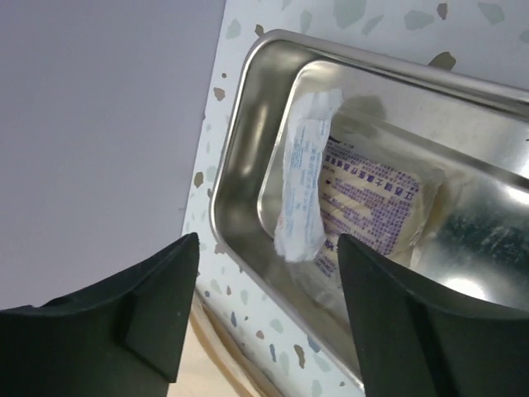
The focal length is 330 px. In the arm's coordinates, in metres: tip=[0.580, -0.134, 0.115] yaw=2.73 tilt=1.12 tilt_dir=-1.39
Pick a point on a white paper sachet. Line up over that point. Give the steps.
White paper sachet: pixel (300, 235)
Going straight down, the gripper lands at: (373, 228)
Error right in the picture: about -0.027 m
Error up in the picture: about -0.004 m
Picture right, in the arm's axes = (cos(yaw), sin(yaw)) = (cos(2.73), sin(2.73)) = (-0.916, 0.400)
Picture up, in the arm's axes = (-sin(yaw), cos(yaw)) = (-0.400, -0.916)
Move = error right * picture right + error up * picture up = -0.027 * (-0.916, 0.400) + (-0.004) * (-0.400, -0.916) = (0.026, -0.007) m
Target = tip + move = (0.580, -0.134) + (0.026, -0.007) = (0.606, -0.141) m
Distance to move = sqrt(0.026^2 + (-0.007)^2) = 0.027 m
Already lined up (within 0.02 m)? 0.027 >= 0.02, so no
